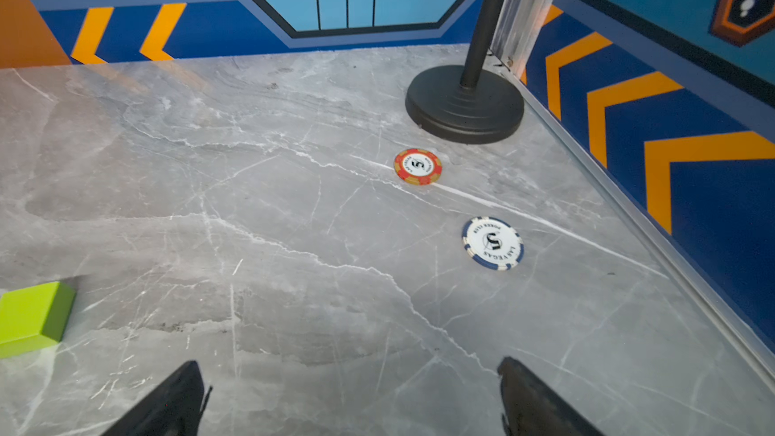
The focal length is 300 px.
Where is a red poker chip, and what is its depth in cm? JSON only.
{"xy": [416, 162], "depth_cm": 25.9}
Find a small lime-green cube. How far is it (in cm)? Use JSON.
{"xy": [26, 324], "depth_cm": 16.2}
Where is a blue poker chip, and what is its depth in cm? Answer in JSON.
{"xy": [493, 242], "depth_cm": 20.8}
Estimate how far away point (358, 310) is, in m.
0.181
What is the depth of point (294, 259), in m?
0.203
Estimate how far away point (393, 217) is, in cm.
22.6
